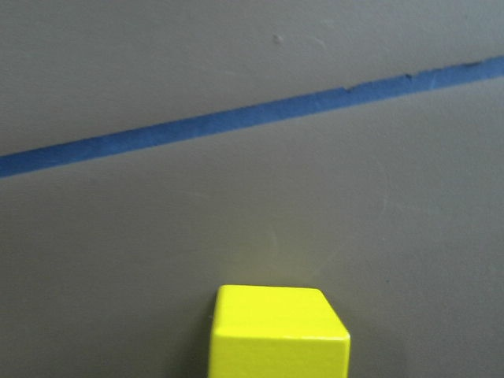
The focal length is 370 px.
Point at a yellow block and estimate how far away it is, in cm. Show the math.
Pixel: (272, 332)
Edge pixels: (212, 331), (346, 331)
Span in the image = 346 - 212 = 134 px
Real span: about 4.9 cm
Distance = focal length * real span / span in the image = 370 * 4.9 / 134 = 13.5 cm
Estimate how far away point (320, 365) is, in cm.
13.1
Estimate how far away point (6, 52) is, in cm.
16.7
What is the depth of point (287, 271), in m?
0.179
